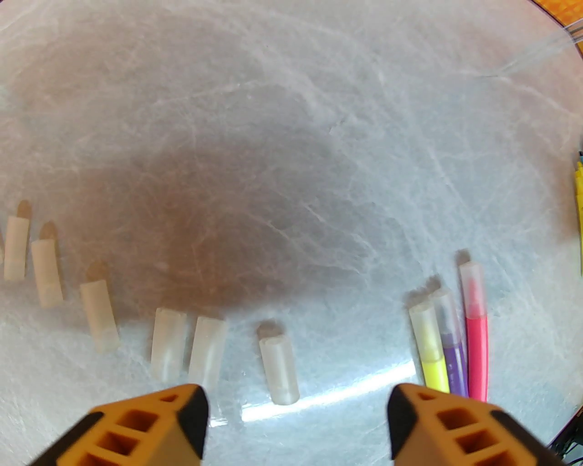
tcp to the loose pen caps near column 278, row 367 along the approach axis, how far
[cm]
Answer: Around 4.3 cm forward.
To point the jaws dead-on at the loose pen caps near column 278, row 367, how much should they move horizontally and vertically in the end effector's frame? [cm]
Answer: Shift 0.1 cm right and 4.2 cm down.
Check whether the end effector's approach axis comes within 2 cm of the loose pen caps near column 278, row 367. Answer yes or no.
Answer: No.
